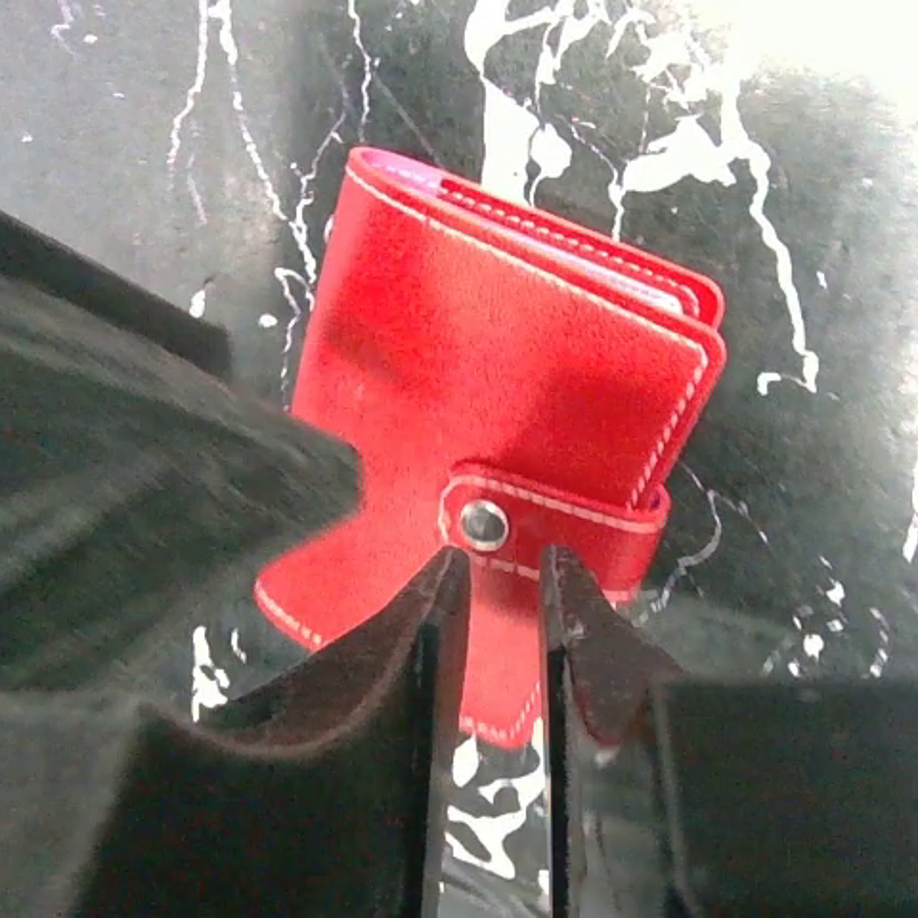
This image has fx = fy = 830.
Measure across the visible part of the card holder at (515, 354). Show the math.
Physical size ≈ 7.8 cm
Edges: (296, 394), (662, 528)
Apparent size = √((662 − 296)² + (528 − 394)²) = 390 px
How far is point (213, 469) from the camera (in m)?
0.11
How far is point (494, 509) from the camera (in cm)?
15.7
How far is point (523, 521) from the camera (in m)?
0.16
